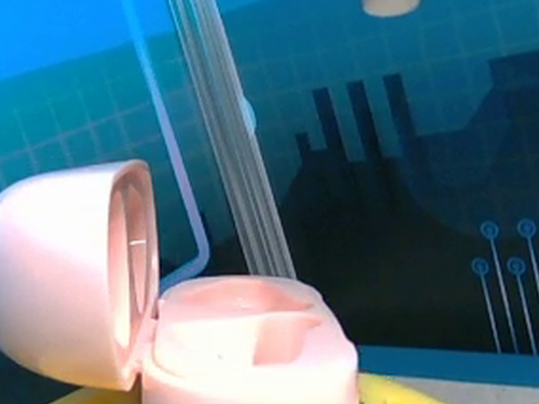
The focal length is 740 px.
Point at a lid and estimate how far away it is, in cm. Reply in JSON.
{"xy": [63, 264], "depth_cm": 6.4}
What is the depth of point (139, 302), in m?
0.07
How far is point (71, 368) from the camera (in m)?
0.07
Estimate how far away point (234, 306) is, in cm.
7.5
